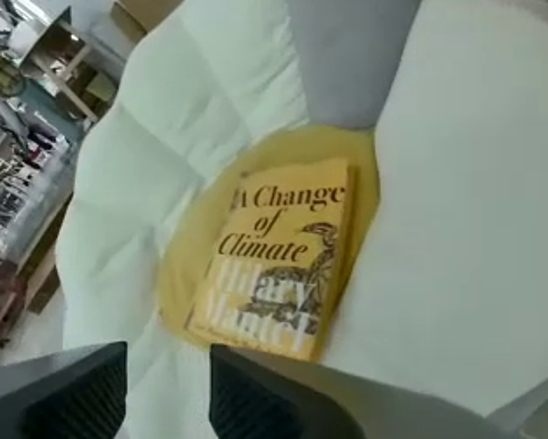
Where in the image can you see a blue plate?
Can't see any blue plate

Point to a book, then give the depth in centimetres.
(281, 255), 30.2 cm

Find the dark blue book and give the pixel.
Not visible

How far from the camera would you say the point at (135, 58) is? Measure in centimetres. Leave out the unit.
50.7

